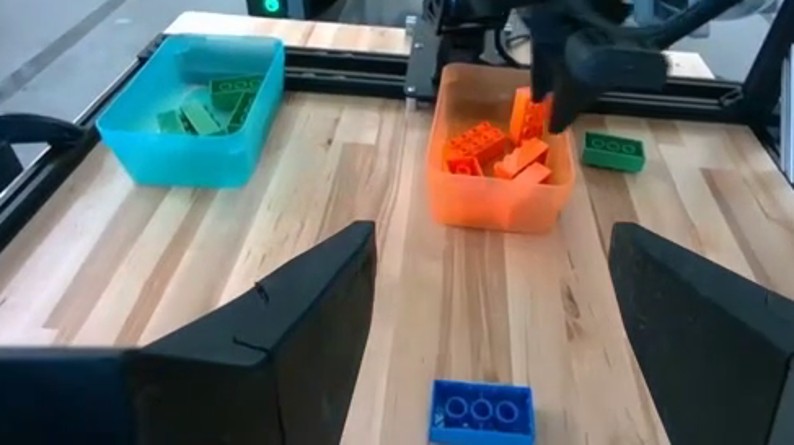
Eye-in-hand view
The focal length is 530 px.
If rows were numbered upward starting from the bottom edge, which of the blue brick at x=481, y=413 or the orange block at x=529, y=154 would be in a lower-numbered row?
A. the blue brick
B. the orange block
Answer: A. the blue brick
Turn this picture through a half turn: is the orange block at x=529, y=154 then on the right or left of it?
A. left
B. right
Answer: A. left
